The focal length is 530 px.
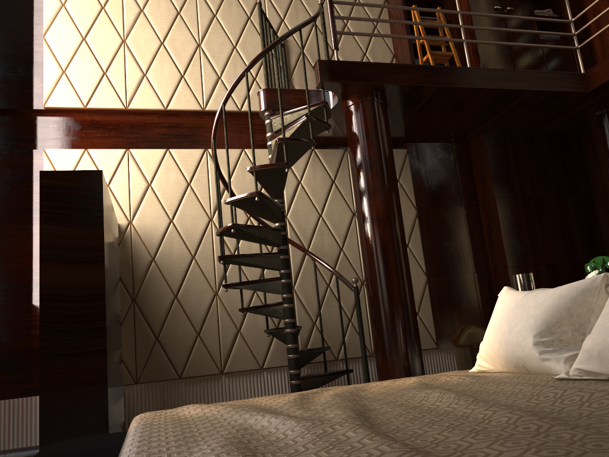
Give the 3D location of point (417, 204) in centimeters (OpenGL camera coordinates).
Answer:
(100, 21, -466)

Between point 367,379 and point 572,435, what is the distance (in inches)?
107

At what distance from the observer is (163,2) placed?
4454 mm

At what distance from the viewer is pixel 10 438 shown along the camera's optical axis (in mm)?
3477

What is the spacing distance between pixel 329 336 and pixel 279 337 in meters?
0.63

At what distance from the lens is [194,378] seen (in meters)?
3.86

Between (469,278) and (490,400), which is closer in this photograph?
(490,400)

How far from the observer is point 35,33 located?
13.6 ft

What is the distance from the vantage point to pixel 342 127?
14.0 feet

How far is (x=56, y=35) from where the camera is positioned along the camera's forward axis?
415 centimetres

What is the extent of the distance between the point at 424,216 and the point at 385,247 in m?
1.33

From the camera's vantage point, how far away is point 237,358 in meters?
3.95

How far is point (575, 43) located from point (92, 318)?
4.10 metres

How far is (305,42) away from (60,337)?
131 inches

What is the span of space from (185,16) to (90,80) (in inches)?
38.7

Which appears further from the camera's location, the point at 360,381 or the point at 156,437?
the point at 360,381

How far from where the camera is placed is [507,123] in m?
4.56

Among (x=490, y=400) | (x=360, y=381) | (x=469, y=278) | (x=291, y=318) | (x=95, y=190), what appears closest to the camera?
(x=490, y=400)

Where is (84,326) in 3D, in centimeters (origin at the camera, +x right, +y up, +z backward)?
(-109, -49, -261)

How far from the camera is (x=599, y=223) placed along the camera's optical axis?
4826mm

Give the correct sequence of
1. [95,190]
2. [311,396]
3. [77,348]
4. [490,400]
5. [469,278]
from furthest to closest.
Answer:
[469,278] → [95,190] → [77,348] → [311,396] → [490,400]

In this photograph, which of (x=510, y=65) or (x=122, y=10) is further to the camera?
(x=510, y=65)

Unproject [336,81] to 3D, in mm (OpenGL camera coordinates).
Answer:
(211, 978, -3505)
